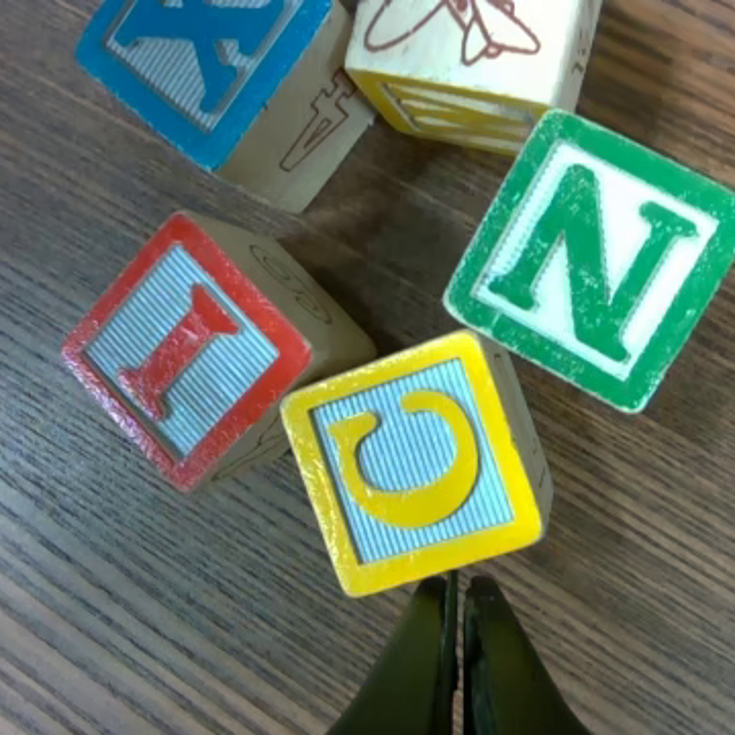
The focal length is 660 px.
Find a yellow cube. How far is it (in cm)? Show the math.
Position in the image: (413, 437)
Endpoints: (386, 358), (458, 567)
Apparent size = √((458 − 386)² + (567 − 358)²) = 221 px
Real size ≈ 2.9 cm
Depth = focal length × real size / apparent size = 660 × 2.9 / 221 = 8.7 cm
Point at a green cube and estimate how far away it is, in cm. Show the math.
Position in the image: (613, 231)
Endpoints: (541, 364), (655, 154)
Apparent size = √((655 − 541)² + (364 − 154)²) = 239 px
Real size ≈ 2.9 cm
Depth = focal length × real size / apparent size = 660 × 2.9 / 239 = 8.0 cm
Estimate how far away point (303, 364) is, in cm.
9.0
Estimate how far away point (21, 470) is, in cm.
13.3
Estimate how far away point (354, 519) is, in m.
0.088
